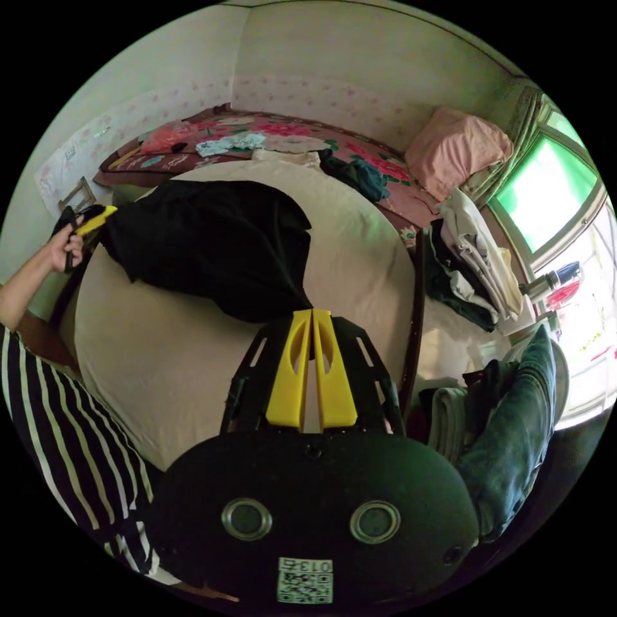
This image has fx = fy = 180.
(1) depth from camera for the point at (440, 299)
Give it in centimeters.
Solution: 43.5 cm.
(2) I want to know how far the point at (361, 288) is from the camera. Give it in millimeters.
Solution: 477 mm.
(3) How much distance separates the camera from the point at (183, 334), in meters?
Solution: 0.352 m.
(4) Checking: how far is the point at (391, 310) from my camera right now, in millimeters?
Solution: 472 mm.
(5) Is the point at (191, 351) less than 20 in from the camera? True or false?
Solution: True.
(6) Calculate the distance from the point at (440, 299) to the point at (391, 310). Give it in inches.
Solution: 6.1 in.
